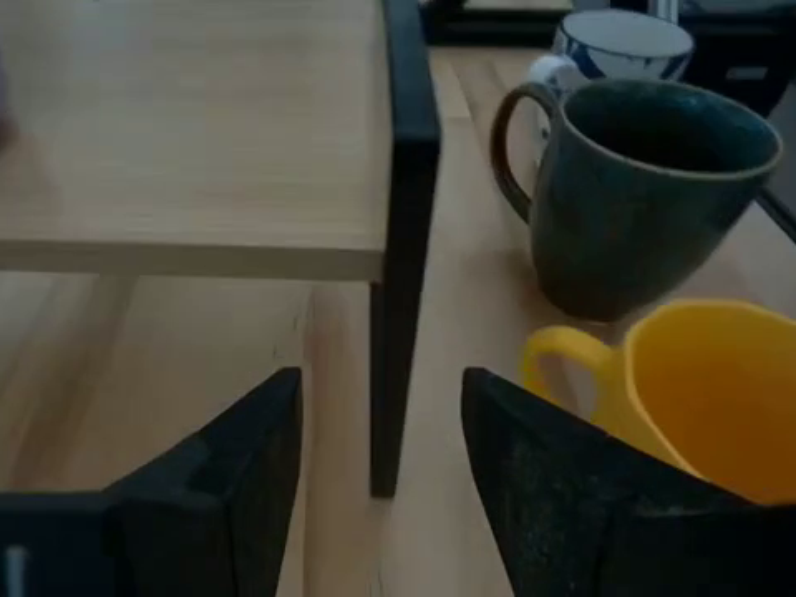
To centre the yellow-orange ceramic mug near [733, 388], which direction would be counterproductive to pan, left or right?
left
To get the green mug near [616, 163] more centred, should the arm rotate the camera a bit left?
no
